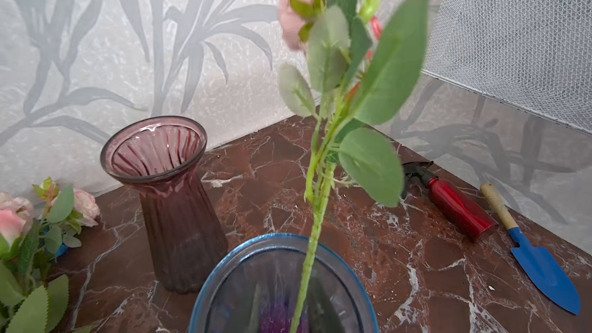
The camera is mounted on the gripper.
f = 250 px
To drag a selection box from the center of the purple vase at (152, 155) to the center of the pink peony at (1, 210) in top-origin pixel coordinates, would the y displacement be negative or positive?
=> positive
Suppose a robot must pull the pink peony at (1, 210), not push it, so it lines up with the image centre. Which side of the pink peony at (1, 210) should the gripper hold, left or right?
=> right
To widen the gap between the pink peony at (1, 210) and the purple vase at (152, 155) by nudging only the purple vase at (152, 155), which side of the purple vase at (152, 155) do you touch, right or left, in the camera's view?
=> left
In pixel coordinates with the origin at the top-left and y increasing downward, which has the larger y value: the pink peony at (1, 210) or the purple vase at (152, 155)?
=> the pink peony
